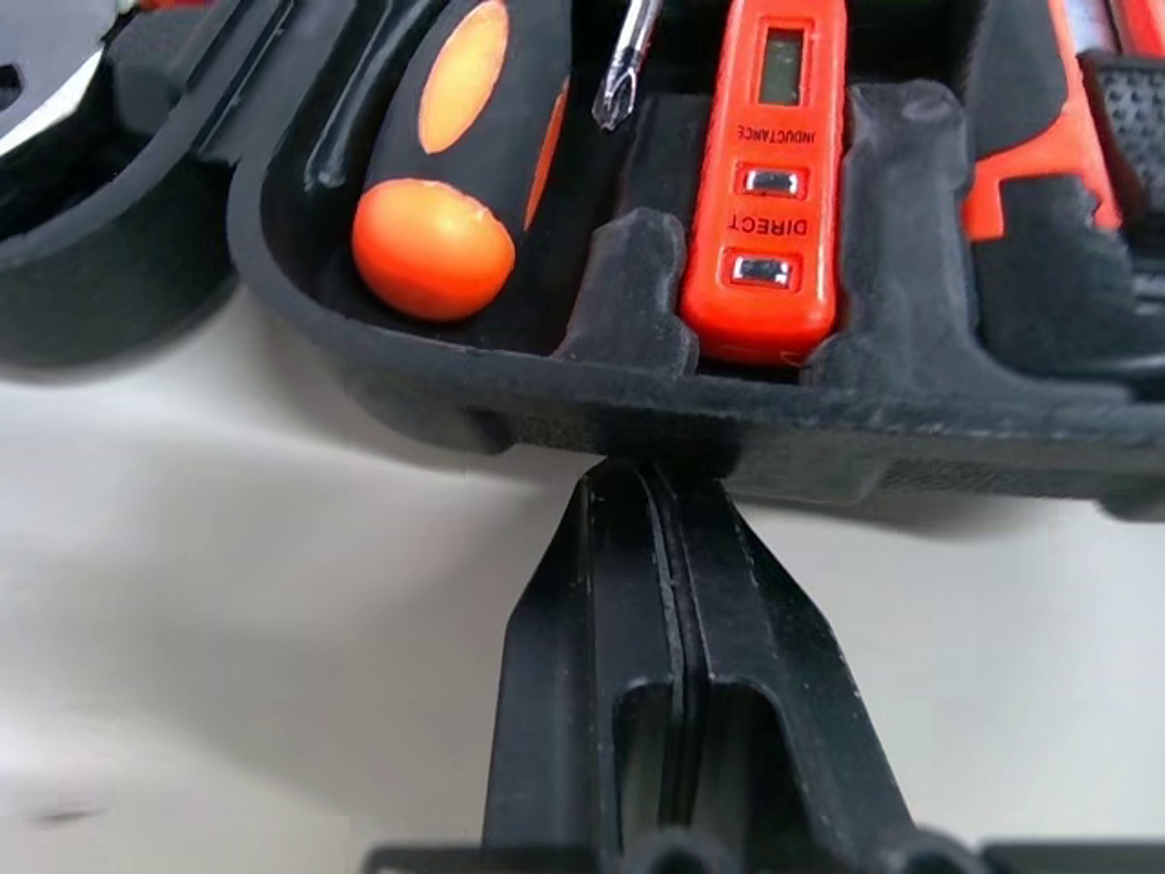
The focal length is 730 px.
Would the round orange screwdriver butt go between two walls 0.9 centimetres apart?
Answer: no
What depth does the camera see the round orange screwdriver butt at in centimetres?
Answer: 9.7
